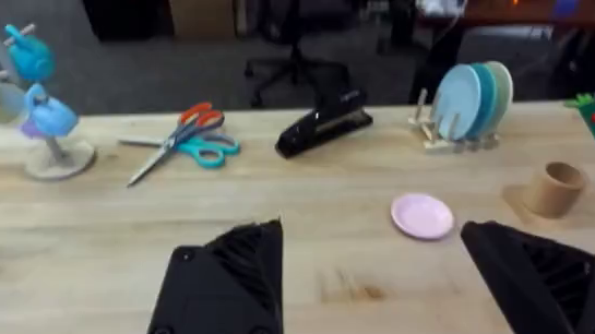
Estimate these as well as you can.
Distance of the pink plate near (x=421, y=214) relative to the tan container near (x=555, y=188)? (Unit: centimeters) 16.6 centimeters
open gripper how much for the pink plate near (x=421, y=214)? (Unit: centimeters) 8.2 centimeters
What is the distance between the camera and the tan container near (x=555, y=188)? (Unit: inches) 19.9 inches
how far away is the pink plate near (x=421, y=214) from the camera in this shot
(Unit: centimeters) 53.7 centimeters
